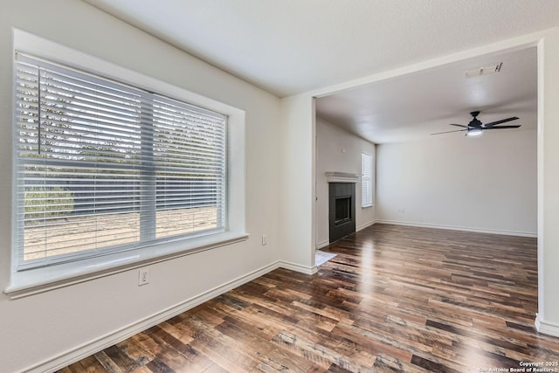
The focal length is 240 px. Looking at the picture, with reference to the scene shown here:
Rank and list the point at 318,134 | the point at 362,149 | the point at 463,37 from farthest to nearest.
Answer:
the point at 362,149 > the point at 318,134 > the point at 463,37

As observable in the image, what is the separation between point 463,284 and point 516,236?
405cm

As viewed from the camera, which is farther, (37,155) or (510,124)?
(510,124)

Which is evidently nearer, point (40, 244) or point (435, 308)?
point (40, 244)

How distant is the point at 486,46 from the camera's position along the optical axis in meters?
2.15

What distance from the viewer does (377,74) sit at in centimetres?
270

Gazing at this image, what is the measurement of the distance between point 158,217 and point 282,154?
1.78 meters

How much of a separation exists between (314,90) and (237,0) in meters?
1.69

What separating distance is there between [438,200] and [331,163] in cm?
353

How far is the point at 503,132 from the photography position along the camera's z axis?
5535mm

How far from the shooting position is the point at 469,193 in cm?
601

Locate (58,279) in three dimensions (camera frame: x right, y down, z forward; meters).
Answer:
(-1.40, 0.59, 1.54)

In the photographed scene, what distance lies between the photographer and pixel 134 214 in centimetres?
216

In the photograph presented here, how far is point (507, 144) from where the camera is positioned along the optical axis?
5.56 meters

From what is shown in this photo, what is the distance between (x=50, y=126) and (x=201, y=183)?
1.33 m

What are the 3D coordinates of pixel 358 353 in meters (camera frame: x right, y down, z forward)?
(0.55, 1.16, 1.70)

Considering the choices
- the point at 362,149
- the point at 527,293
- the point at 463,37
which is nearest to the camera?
the point at 463,37

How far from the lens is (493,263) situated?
11.9ft

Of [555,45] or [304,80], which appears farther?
[304,80]

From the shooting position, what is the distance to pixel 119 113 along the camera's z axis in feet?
6.64

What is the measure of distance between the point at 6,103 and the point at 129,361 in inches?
68.9

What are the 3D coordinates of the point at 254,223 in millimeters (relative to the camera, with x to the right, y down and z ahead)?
(-312, 460, 3066)

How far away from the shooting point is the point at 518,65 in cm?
247
